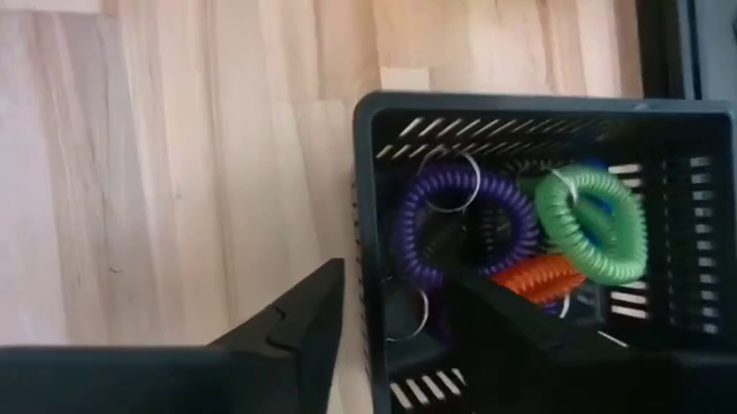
the black basket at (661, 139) from gripper fingertips: 131 mm
